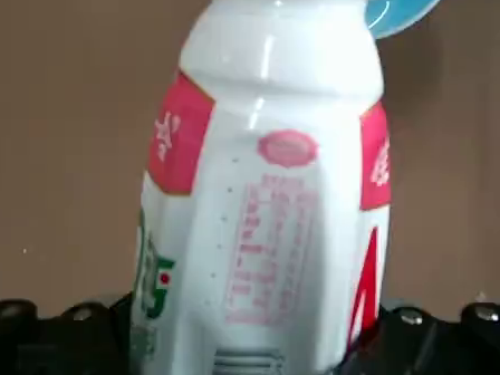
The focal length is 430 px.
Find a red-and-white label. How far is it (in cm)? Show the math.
Position in the image: (185, 111)
Edges: (164, 191), (192, 82)
Apparent size = √((192 - 164)² + (191 - 82)²) = 113 px
Real size ≈ 2.2 cm
Depth = focal length × real size / apparent size = 430 × 2.2 / 113 = 8.4 cm
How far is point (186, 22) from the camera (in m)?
0.238
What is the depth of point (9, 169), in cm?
25.3
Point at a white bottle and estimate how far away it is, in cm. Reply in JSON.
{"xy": [262, 233], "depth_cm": 8.1}
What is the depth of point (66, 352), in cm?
8.3
